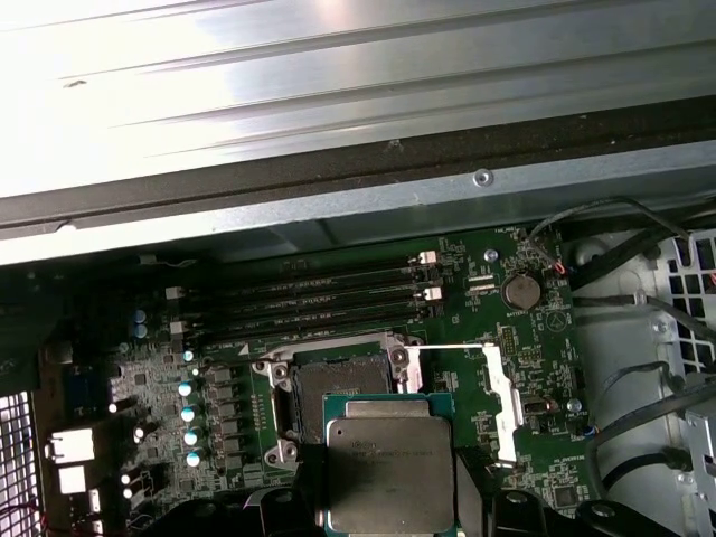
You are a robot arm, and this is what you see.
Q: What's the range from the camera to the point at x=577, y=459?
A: approximately 25.8 cm
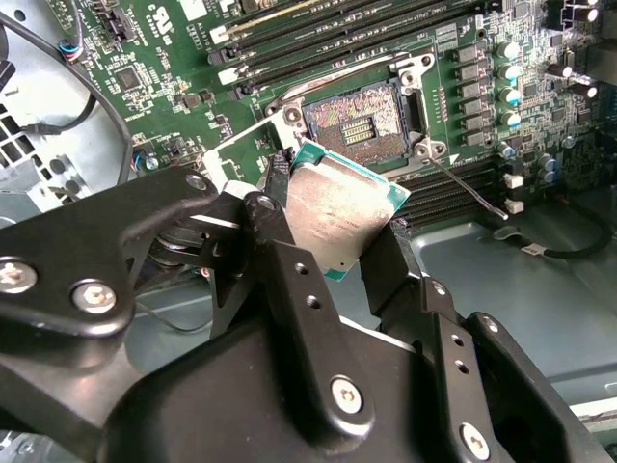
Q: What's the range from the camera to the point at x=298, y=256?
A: approximately 9.3 cm
